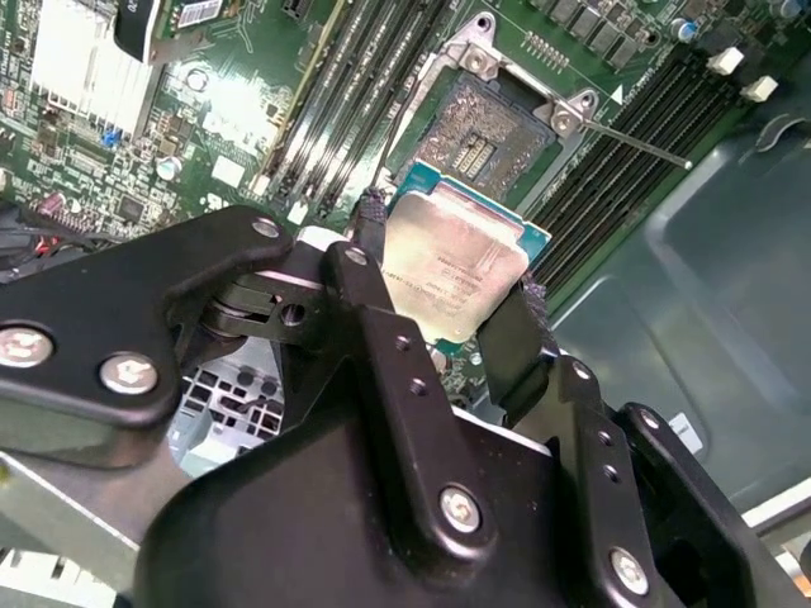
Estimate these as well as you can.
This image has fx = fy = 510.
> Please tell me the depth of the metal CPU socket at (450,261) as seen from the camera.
14.4 cm
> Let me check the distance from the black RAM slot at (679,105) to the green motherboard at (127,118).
24.2 cm
